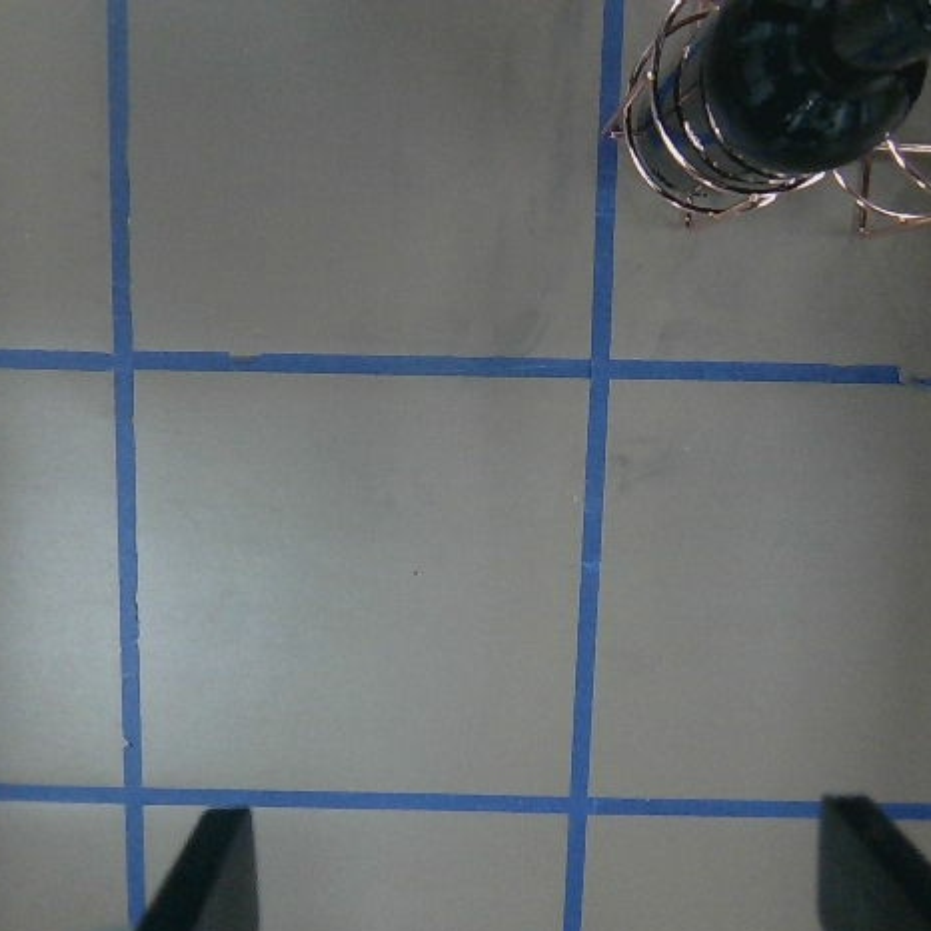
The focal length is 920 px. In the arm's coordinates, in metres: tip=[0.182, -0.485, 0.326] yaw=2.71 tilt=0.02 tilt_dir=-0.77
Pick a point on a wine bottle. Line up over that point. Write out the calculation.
Wine bottle: at (788, 88)
Spot straight below the gripper: (496, 536)
Error right in the picture ≈ 0.089 m
Error up in the picture ≈ 0.168 m
Picture right, in the arm's axes = (cos(yaw), sin(yaw)) = (cos(2.71), sin(2.71)) = (-0.908, 0.418)
Picture up, in the arm's axes = (-sin(yaw), cos(yaw)) = (-0.418, -0.908)
Move = error right × picture right + error up × picture up = 0.089 × (-0.908, 0.418) + 0.168 × (-0.418, -0.908) = (-0.151, -0.115) m
Goal = tip + move = (0.182, -0.485) + (-0.151, -0.115) = (0.031, -0.600) m
Length of the move = √((-0.151)² + (-0.115)²) = 0.190 m
Lined up already (within 0.02 m)? 0.190 ≥ 0.02, so no
